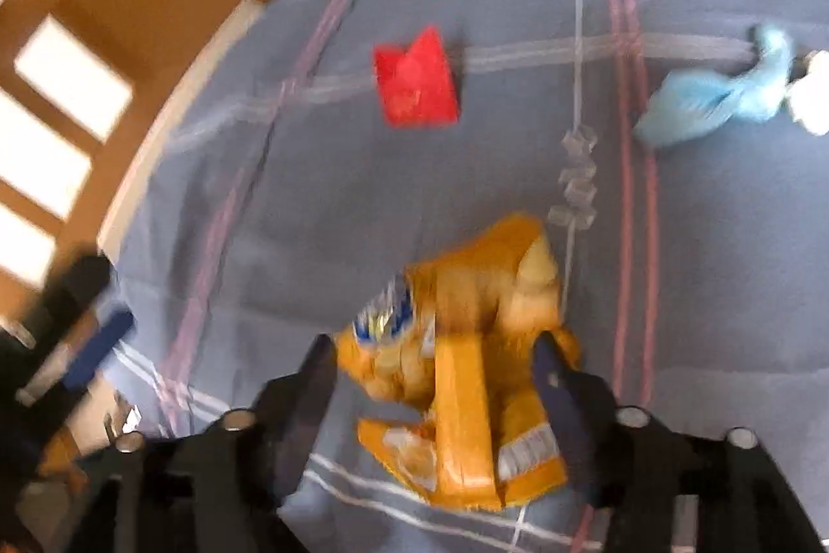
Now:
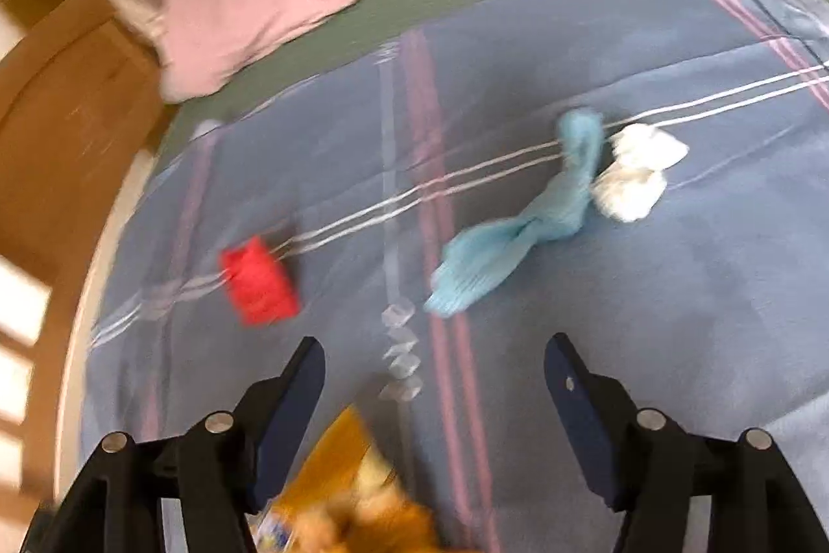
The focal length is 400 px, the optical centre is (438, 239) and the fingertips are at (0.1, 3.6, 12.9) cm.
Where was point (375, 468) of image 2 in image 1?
[541, 265]
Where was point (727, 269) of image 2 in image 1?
out of view
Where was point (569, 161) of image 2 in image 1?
[768, 60]
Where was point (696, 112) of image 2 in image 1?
out of view
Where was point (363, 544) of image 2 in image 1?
[495, 357]
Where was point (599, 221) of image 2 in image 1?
[785, 121]
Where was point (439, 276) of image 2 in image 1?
[652, 104]
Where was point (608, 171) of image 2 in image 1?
[801, 81]
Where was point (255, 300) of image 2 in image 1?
[406, 100]
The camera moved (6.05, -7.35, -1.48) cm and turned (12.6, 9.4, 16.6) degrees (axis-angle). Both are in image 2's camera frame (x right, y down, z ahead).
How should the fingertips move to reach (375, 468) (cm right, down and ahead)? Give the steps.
In image 1: (541, 265)
Lens distortion: too large to triangulate
Depth ≈ 17.9 cm
Right of the camera ≈ -3.2 cm
Down from the camera ≈ 11.7 cm
Offset = (right, down, depth) − fingertips = (-3.2, 11.7, 17.9) − (0.1, 3.6, 12.9) = (-3.3, 8.1, 5.0) cm
Between the fingers? no
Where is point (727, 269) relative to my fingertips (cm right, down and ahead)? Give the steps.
In image 1: out of view, so can't triangulate
Depth ≈ 18.2 cm
Right of the camera ≈ 16.3 cm
Down from the camera ≈ 1.6 cm
Offset = (right, down, depth) − fingertips = (16.3, 1.6, 18.2) − (0.1, 3.6, 12.9) = (16.2, -2.0, 5.3) cm
Between the fingers? no
